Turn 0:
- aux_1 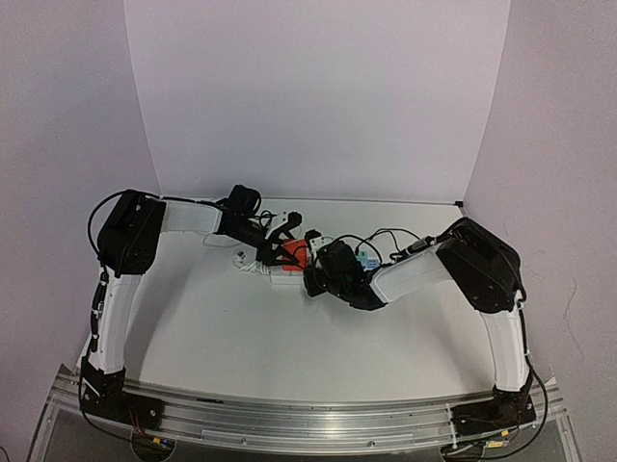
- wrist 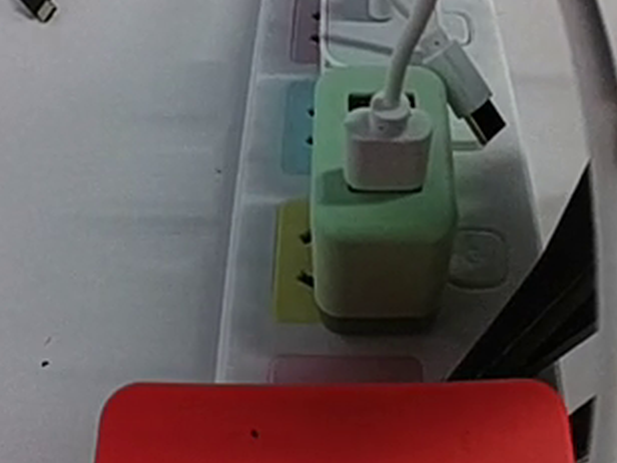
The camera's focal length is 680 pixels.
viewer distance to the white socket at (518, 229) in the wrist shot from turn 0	161 mm.
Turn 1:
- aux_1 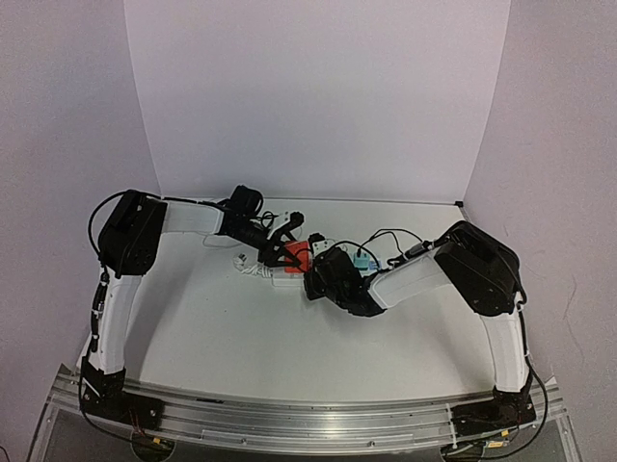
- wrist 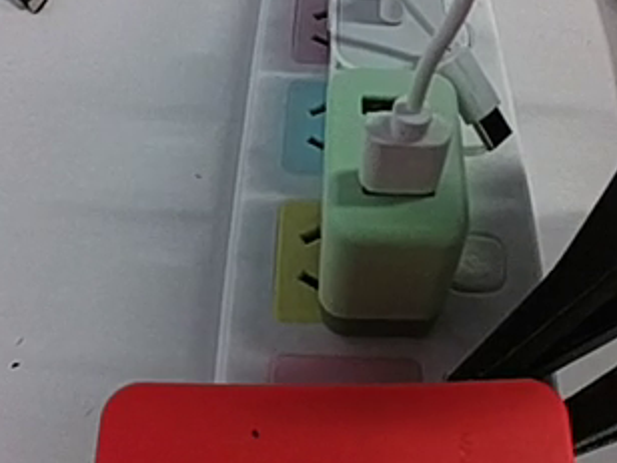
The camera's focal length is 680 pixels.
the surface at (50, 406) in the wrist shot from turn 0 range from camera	179 mm.
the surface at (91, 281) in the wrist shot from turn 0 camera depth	201 mm.
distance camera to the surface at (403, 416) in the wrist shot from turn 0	81 mm.
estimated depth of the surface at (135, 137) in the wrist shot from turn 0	230 mm.
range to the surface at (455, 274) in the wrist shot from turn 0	155 mm.
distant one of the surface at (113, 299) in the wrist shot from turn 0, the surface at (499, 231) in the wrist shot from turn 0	The surface at (113, 299) in the wrist shot from turn 0.
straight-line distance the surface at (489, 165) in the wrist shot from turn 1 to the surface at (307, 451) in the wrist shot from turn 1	115 mm.
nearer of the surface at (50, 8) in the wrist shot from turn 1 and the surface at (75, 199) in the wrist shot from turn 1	The surface at (75, 199) in the wrist shot from turn 1.
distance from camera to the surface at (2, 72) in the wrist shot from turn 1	244 mm.
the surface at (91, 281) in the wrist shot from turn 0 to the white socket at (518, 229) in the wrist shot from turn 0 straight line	125 mm.
